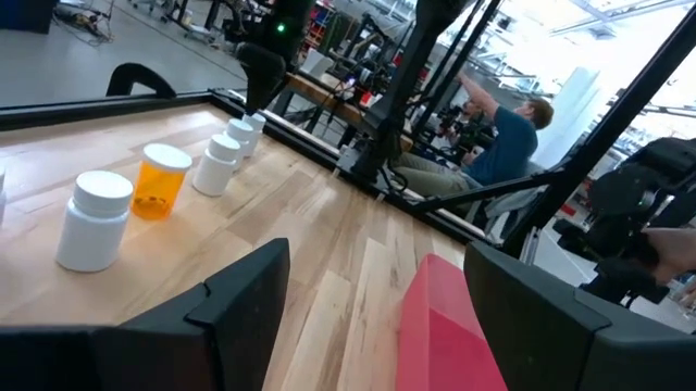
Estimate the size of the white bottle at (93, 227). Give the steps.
Real size ~ 7.7 cm
Opposite edges: (84, 270), (106, 172)
Apparent size = sqrt((106 - 84)**2 + (270 - 172)**2) = 100 px
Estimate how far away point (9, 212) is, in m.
0.280
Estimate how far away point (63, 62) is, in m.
2.562
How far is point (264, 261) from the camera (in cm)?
8.7
